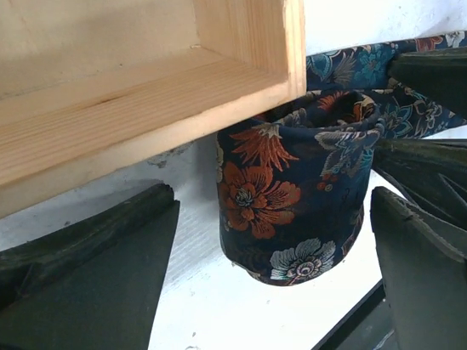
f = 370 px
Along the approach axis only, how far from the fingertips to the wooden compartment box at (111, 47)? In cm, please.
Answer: 1.7 centimetres
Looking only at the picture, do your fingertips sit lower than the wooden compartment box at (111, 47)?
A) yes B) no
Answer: A
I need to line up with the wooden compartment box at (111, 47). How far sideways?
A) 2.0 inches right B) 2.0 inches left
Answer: B
